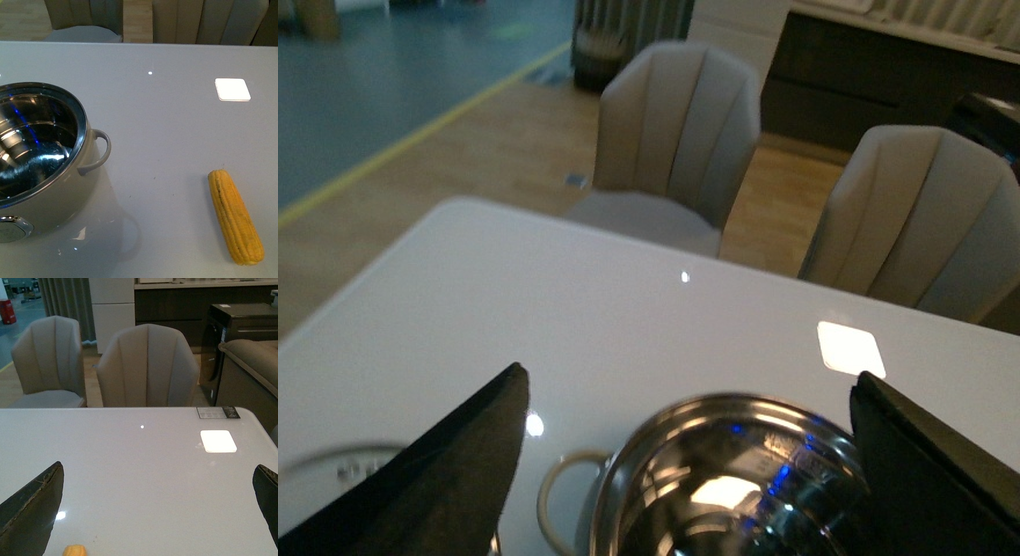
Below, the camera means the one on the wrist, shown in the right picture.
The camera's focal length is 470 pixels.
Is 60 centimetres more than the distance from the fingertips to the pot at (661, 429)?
Yep
